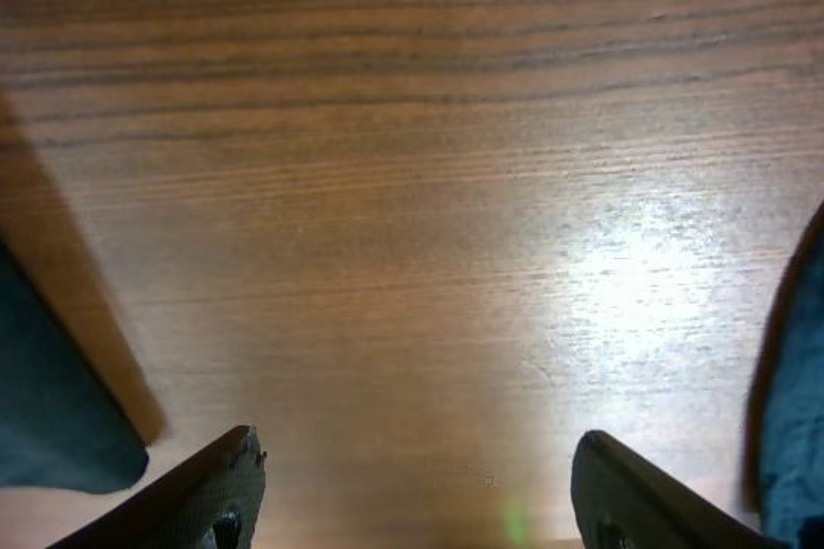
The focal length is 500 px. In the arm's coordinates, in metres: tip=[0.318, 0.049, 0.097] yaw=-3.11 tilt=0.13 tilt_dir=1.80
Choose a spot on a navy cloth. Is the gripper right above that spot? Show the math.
Navy cloth: at (32, 429)
Spot straight below the gripper: (411, 213)
Gap right in the image ~ -0.172 m
Gap up in the image ~ -0.101 m
Image right, in the arm's axes = (cos(yaw), sin(yaw)) = (cos(-3.11), sin(-3.11)) = (-1.000, -0.032)
Image up, in the arm's axes = (-sin(yaw), cos(yaw)) = (0.032, -1.000)
Move = gap right * image right + gap up * image up = -0.172 * (-1.000, -0.032) + (-0.101) * (0.032, -1.000) = (0.169, 0.107) m
Goal = tip + move = (0.318, 0.049) + (0.169, 0.107) = (0.487, 0.156) m
Distance to move = sqrt(0.169**2 + 0.107**2) = 0.200 m
Lined up (within 0.02 m)? 0.200 >= 0.02, so no
